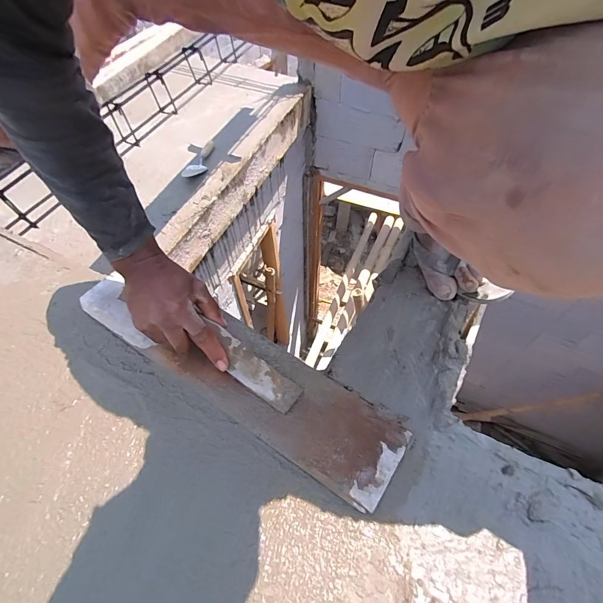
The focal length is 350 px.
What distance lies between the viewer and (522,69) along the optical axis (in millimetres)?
171

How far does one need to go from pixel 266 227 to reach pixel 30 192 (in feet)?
4.46

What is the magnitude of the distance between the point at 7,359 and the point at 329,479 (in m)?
0.46

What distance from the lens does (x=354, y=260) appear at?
2.34 meters

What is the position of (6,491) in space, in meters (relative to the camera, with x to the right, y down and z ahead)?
(-0.320, 0.206, 0.357)

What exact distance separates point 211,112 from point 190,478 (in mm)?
1925

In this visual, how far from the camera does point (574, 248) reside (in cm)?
15.8

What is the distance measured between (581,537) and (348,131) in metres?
2.17

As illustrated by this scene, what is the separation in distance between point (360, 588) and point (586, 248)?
13.15 inches

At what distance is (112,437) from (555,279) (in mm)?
443

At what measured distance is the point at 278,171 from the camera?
79.53 inches

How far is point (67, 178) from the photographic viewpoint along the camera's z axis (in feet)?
1.06

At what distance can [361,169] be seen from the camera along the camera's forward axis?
2.21 m

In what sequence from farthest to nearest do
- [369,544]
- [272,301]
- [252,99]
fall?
[272,301] → [252,99] → [369,544]

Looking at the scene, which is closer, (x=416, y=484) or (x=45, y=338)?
(x=416, y=484)

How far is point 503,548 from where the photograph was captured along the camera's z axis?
1.100ft

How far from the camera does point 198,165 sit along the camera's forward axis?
1539 millimetres

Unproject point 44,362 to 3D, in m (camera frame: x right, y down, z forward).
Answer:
(-0.348, 0.083, 0.452)

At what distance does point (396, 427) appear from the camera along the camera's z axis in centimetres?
39.7

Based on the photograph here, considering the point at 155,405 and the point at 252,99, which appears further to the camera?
the point at 252,99

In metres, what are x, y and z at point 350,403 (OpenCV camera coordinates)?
(0.057, 0.121, 0.412)

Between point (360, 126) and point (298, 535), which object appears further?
point (360, 126)

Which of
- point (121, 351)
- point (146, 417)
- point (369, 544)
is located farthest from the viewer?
point (121, 351)
